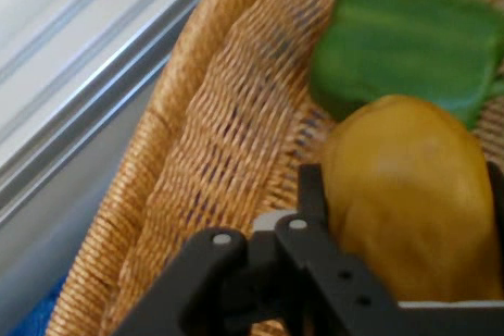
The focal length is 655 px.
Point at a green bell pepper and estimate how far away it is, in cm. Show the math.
Pixel: (405, 57)
Endpoints: (314, 49), (503, 60)
Apparent size = √((503 − 314)² + (60 − 49)²) = 189 px
Real size ≈ 7.8 cm
Distance = focal length × real size / apparent size = 655 × 7.8 / 189 = 27.0 cm
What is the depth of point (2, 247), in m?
0.441
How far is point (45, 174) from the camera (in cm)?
42.2
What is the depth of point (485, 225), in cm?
14.5
